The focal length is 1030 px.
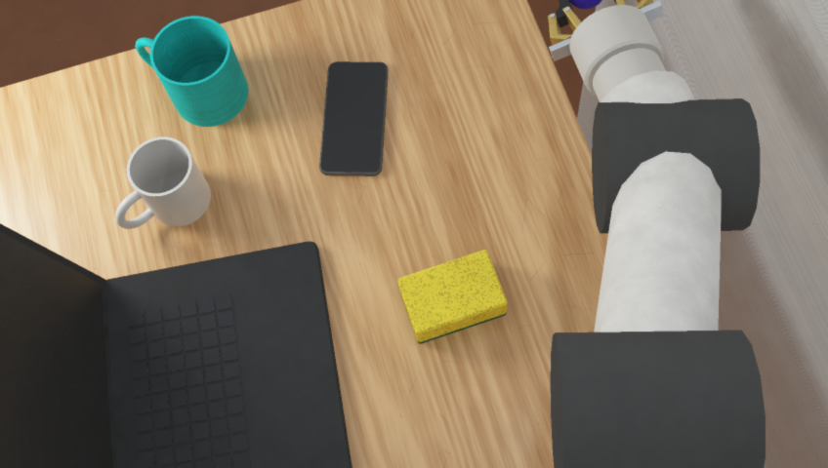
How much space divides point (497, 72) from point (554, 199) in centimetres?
17.3

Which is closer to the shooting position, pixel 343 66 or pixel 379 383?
pixel 379 383

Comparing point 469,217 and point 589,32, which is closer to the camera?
point 589,32

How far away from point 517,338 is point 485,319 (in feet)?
0.126

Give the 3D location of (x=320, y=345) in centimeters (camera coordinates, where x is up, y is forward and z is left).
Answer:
(-11.6, 107.4, 9.7)

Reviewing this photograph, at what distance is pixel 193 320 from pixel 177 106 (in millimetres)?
253

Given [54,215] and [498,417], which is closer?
[498,417]

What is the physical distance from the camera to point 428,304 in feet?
3.461

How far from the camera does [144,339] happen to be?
108.7 cm

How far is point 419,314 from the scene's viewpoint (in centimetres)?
105.2

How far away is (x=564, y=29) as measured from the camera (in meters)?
2.245

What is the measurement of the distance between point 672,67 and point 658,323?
25.91 inches

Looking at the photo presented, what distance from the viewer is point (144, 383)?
1069mm

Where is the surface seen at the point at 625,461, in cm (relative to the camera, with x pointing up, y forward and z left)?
(-13.6, 61.6, -12.6)

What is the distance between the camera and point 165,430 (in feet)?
3.441

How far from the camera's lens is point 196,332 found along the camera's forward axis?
42.82 inches

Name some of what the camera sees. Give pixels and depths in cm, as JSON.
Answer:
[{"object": "sponge", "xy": [452, 296], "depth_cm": 105.7}]

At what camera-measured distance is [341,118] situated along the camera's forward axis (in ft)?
3.870
